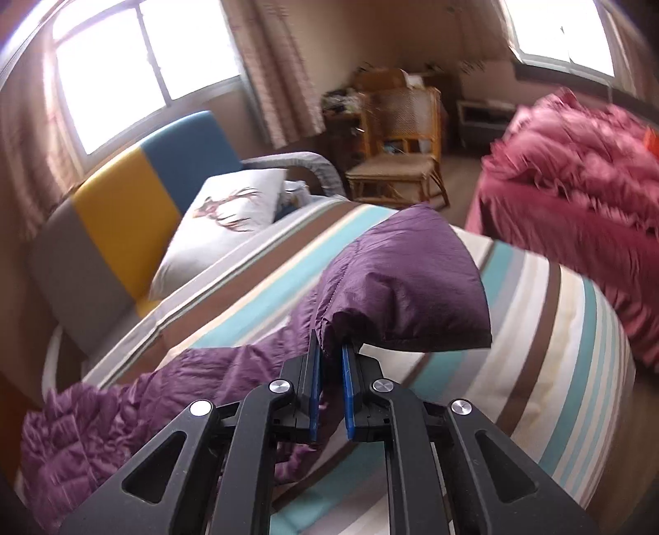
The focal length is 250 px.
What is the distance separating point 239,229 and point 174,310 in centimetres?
36.6

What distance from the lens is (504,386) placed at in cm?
13.8

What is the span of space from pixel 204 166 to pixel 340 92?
1.251 metres

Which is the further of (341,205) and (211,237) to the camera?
(211,237)

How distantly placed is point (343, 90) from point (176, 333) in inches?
78.36

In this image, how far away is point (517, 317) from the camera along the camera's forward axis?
174 mm

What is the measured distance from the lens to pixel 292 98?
1.169m

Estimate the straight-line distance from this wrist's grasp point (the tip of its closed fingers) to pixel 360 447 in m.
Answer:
0.082

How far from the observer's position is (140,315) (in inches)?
27.88

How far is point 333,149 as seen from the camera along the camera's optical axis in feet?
4.762

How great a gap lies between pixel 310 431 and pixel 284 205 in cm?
79.2

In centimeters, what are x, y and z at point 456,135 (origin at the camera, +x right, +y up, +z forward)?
(116.8, 128.5, 185.7)

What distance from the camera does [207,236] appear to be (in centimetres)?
60.4

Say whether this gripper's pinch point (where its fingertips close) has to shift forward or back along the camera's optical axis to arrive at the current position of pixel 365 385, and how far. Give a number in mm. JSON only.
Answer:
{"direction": "back", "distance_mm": 51}

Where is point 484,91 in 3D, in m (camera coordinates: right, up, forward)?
(1.382, 1.639, 1.476)

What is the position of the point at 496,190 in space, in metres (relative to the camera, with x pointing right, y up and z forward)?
(0.389, 0.198, 0.472)

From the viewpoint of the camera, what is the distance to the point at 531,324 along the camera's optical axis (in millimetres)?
163

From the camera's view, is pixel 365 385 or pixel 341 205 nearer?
pixel 365 385

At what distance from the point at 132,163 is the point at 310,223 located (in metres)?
0.927

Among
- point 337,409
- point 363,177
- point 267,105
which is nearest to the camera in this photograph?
point 337,409

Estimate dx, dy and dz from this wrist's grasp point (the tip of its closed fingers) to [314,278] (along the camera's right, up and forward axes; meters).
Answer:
(-0.017, 0.033, 0.160)

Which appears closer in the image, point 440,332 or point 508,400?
point 440,332

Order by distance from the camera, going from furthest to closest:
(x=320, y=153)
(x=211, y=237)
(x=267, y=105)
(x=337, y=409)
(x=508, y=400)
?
(x=320, y=153)
(x=267, y=105)
(x=211, y=237)
(x=508, y=400)
(x=337, y=409)

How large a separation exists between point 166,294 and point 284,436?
2.162ft

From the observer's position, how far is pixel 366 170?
40.49 inches

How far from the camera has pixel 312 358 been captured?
0.091 metres

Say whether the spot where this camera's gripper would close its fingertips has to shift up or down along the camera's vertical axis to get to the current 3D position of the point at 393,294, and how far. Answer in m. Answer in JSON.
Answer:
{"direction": "up", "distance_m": 0.029}
